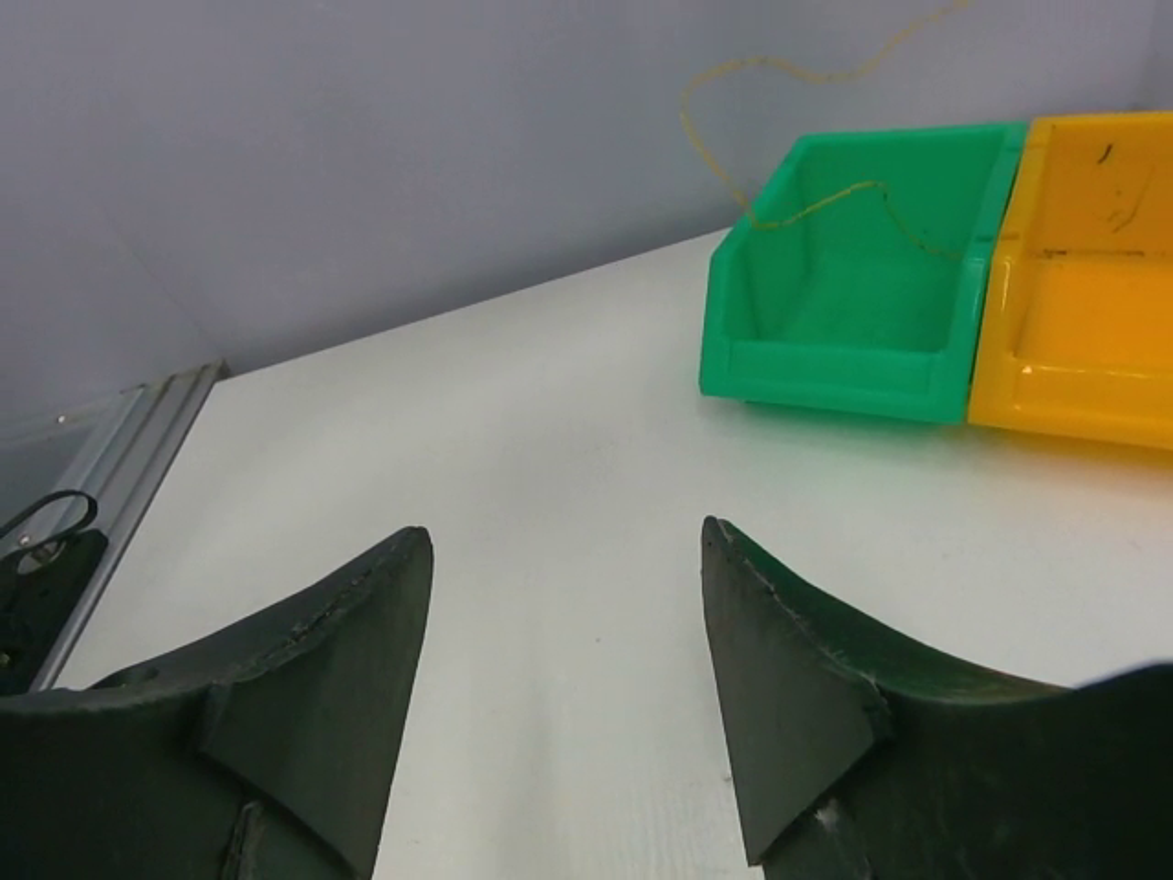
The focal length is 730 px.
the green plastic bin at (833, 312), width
The green plastic bin at (833, 312): about 4.7 in.
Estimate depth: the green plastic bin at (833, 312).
Depth: 16.6 in.
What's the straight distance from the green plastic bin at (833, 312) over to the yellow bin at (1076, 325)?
I'd say 4.8 in.
